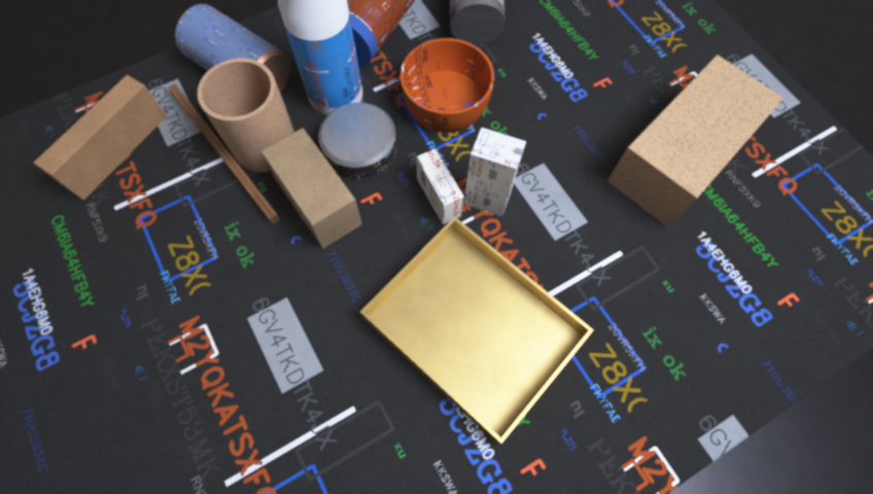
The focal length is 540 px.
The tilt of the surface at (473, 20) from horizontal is 90°.
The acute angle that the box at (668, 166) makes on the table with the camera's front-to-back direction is 42°.
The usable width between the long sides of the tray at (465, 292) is 13.4 centimeters.
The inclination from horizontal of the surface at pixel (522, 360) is 0°.
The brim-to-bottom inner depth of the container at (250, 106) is 9.2 centimeters.
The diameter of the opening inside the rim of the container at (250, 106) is 6.8 centimeters.
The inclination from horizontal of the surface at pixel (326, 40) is 90°.
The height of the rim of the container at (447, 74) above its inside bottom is 4.4 centimeters.
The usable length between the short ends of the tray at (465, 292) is 17.3 centimeters.
